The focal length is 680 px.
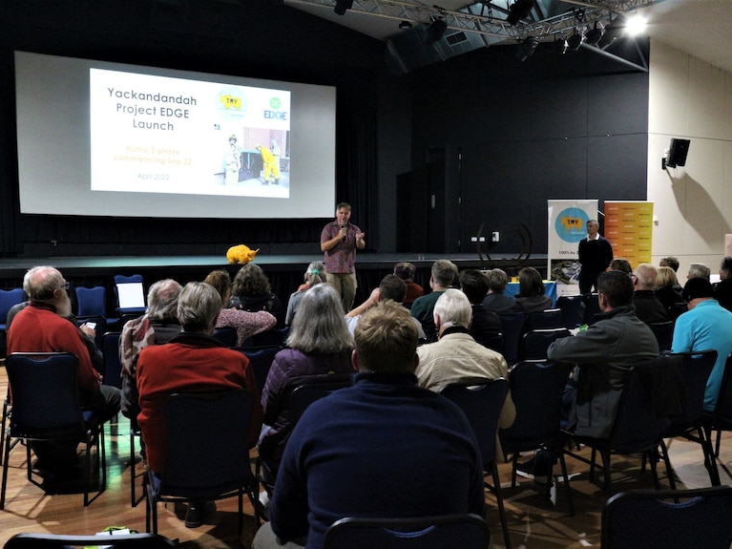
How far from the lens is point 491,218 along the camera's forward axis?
495 inches

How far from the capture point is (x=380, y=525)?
4.76ft

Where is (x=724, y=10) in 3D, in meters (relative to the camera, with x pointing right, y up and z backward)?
(5.05, 3.72, -9.63)

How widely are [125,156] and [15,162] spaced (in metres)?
1.46

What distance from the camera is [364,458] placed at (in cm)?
153

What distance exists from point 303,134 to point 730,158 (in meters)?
7.48

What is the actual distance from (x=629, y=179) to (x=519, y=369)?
9.18 metres

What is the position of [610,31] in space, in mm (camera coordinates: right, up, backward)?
(3566, 3539, -9971)

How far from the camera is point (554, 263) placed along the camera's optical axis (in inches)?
411

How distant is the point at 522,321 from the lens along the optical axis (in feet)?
17.0

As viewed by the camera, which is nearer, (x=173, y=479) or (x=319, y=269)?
(x=173, y=479)

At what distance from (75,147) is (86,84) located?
0.90m

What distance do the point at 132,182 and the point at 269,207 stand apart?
2.34m

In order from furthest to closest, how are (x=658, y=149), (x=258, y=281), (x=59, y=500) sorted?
(x=658, y=149)
(x=258, y=281)
(x=59, y=500)

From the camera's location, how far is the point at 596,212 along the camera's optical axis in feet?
34.7

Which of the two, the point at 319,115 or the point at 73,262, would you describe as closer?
the point at 73,262

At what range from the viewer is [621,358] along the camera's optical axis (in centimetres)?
316

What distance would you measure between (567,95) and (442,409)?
11328mm

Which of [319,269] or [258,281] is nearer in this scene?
[258,281]

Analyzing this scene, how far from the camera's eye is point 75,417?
3360 mm

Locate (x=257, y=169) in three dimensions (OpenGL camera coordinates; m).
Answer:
(-1.78, 1.72, -11.13)

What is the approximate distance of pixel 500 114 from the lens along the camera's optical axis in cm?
1251

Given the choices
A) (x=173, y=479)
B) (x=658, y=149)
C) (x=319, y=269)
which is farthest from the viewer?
(x=658, y=149)
